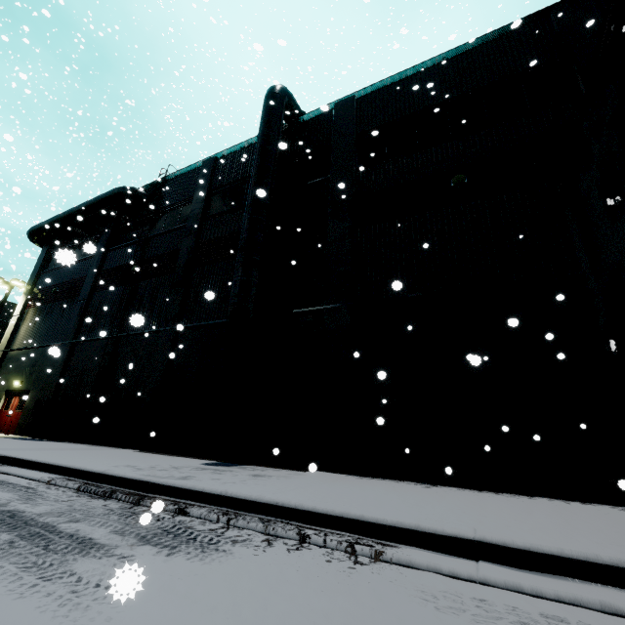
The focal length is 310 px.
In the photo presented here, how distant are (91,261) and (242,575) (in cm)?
2248

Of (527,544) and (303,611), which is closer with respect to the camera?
(303,611)

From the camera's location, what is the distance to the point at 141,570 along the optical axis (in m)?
1.83

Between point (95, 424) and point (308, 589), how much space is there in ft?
50.0

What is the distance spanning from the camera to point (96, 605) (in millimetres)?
2064

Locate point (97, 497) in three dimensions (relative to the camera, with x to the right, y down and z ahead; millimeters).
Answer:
(-3534, 3037, 5129)

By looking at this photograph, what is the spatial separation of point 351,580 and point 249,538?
4.65 ft

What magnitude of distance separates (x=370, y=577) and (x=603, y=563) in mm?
2055

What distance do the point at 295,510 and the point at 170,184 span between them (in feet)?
64.7

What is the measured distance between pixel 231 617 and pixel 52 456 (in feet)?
29.0

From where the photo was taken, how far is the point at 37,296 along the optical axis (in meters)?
21.6

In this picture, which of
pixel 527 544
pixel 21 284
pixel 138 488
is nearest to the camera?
pixel 527 544

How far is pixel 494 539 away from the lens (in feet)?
10.3

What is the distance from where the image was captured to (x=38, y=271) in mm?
22641

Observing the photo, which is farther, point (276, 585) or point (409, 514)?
point (409, 514)

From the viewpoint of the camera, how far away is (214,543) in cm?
337

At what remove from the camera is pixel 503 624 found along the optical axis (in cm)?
215

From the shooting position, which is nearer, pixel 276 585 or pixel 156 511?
pixel 276 585

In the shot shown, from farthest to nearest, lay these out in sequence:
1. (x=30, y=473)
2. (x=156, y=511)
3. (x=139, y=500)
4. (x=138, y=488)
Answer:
(x=30, y=473)
(x=138, y=488)
(x=139, y=500)
(x=156, y=511)

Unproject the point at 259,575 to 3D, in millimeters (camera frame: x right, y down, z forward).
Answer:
(-458, 2263, 2688)

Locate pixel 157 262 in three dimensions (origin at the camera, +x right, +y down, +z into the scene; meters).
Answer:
(-8.09, -2.63, 16.33)

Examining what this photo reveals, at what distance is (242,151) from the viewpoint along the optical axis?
53.9 ft

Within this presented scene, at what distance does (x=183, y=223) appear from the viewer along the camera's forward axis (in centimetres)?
1680
